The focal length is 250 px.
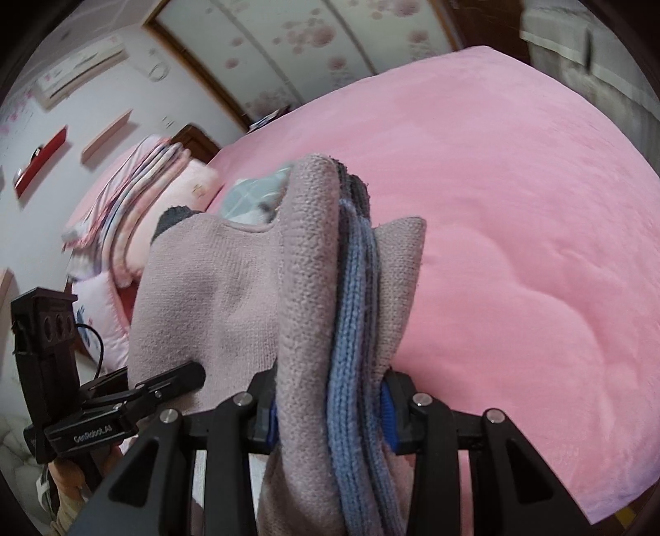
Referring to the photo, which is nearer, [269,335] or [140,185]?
[269,335]

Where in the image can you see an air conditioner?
[81,64]

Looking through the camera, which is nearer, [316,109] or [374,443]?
[374,443]

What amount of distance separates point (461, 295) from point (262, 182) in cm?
48.0

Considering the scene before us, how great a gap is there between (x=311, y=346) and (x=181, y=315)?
0.132 metres

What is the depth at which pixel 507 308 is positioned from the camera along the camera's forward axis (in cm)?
24.1

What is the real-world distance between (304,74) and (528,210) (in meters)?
2.213

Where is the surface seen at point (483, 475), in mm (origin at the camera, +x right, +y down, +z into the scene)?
(46, 58, 50)

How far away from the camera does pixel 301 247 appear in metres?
0.080

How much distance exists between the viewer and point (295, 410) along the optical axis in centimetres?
7.1

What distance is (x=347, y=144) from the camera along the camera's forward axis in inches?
25.53

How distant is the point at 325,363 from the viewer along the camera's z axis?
0.259ft

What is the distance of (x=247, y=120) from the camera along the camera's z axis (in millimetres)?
2082

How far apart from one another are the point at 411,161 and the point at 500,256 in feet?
0.949

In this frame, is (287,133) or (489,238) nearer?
(489,238)

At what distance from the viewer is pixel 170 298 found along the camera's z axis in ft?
0.524

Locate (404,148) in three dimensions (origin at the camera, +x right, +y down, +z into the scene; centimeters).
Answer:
(16.3, -31.0, 49.4)

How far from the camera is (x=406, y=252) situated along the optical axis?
0.100 meters
